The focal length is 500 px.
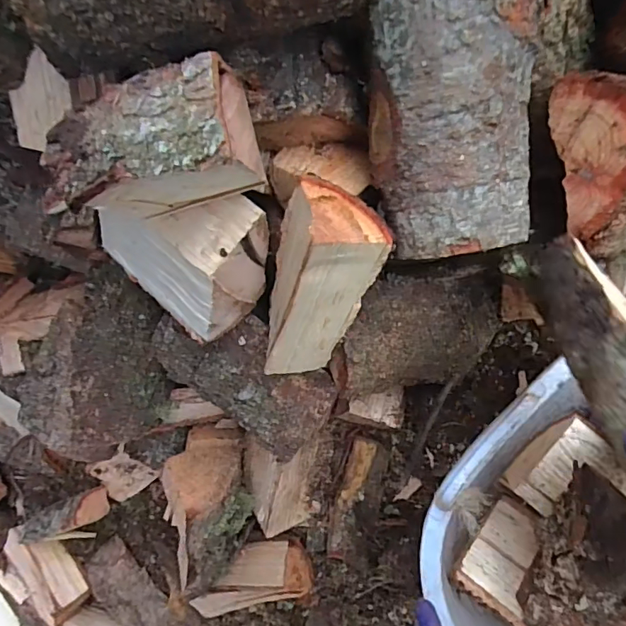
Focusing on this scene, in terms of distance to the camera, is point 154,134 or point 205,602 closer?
point 154,134

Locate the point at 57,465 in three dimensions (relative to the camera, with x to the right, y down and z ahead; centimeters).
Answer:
(-54.1, 32.3, 105.4)

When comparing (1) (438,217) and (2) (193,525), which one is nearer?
(1) (438,217)

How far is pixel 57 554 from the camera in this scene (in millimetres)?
1044

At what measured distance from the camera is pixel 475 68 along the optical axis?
0.348 metres

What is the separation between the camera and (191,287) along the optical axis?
0.469 meters

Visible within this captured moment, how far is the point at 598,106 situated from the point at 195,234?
13.53 inches

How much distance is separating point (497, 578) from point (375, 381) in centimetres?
27.4

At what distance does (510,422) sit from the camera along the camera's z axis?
1.641ft

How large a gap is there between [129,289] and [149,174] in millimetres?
282

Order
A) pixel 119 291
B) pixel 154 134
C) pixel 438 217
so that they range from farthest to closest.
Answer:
pixel 119 291 → pixel 438 217 → pixel 154 134

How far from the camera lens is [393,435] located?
69.7 centimetres

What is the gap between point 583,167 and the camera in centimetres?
40.0

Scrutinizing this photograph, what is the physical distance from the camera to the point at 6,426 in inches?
36.54

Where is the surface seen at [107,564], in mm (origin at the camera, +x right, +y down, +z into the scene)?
(-408, 500, 990)

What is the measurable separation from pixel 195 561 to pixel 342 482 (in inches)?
9.58

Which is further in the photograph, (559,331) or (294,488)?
(294,488)

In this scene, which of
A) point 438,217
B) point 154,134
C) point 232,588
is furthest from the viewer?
point 232,588

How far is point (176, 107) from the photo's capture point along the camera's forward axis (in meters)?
0.335

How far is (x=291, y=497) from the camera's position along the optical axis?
74.4cm

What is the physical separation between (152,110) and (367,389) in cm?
35.3

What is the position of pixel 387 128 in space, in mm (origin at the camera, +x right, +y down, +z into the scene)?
(59, -146, 393)

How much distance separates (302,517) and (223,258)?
1.678ft
